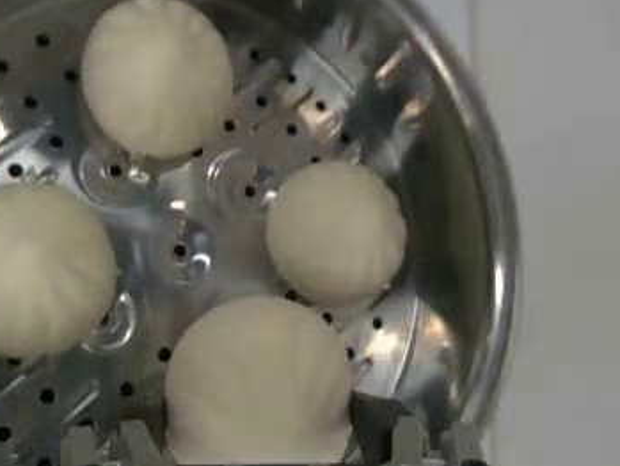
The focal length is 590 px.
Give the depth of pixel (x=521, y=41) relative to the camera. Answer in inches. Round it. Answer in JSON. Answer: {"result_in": 22}
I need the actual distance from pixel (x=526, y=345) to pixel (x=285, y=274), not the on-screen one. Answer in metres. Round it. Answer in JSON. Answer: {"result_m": 0.28}
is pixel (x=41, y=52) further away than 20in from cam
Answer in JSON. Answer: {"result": false}
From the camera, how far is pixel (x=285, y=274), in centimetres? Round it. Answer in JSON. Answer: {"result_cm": 30}
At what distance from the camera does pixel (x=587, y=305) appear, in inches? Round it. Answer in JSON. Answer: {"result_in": 19}
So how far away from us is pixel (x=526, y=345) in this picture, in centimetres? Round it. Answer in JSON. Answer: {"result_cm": 49}
